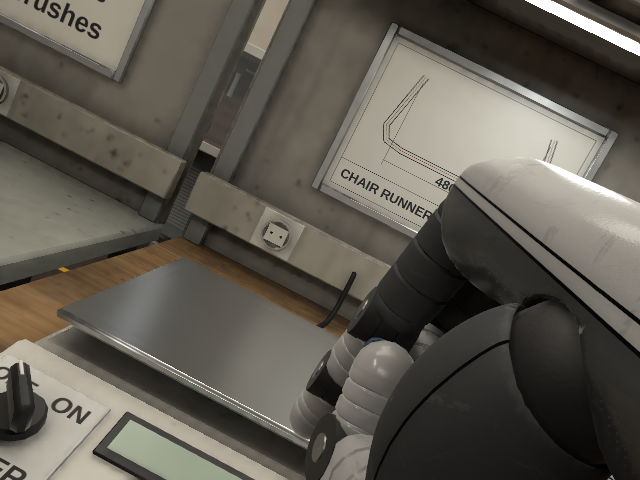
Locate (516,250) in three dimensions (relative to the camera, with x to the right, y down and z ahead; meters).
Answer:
(0.045, 0.002, 0.117)

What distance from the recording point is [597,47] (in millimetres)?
853

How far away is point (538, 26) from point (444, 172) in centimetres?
29.2

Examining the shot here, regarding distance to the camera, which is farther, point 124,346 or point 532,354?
point 124,346

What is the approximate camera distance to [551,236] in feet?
0.357

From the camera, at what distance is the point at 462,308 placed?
204 mm

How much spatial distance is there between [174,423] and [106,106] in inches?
32.59

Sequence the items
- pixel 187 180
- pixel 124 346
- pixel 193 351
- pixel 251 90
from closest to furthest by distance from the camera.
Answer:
pixel 124 346 → pixel 193 351 → pixel 251 90 → pixel 187 180

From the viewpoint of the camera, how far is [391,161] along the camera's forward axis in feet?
3.161

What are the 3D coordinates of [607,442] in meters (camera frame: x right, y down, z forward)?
(0.047, 0.033, 0.083)

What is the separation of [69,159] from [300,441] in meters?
0.884

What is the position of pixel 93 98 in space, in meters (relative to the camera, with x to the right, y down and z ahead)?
(-0.447, -0.280, 1.012)

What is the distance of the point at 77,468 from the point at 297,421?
0.165 metres

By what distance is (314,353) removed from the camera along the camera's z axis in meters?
0.522

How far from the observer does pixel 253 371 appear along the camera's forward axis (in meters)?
0.421

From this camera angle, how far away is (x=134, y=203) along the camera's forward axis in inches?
40.51

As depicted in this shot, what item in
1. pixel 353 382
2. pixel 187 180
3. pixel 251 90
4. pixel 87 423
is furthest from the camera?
pixel 187 180

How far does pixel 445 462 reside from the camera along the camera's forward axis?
10.0 cm

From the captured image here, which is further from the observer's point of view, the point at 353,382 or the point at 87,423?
the point at 87,423

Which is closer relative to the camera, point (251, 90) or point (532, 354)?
point (532, 354)

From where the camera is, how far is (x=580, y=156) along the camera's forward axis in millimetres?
928

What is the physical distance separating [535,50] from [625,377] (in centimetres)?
97.5
